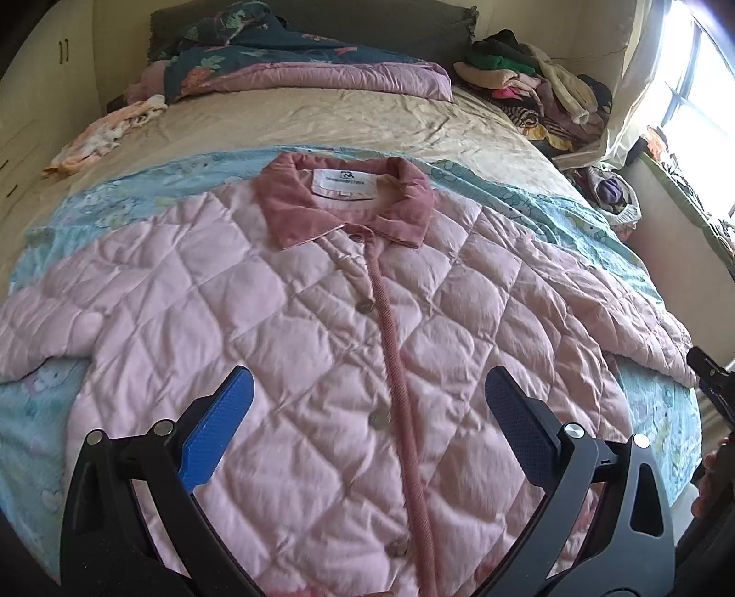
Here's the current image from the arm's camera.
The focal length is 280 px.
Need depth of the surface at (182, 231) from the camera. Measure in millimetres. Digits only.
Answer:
269
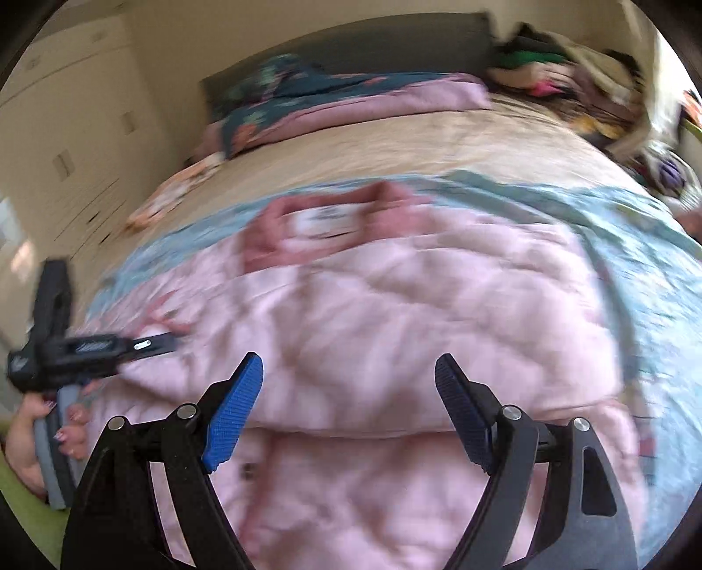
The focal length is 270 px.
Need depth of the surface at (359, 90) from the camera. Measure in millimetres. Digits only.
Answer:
909
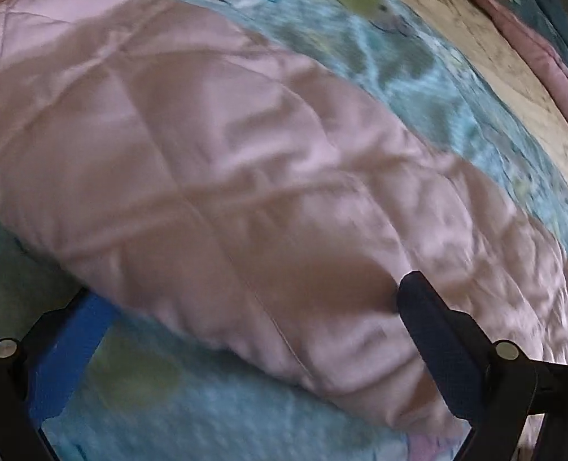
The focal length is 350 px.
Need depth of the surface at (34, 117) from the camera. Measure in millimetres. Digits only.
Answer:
91
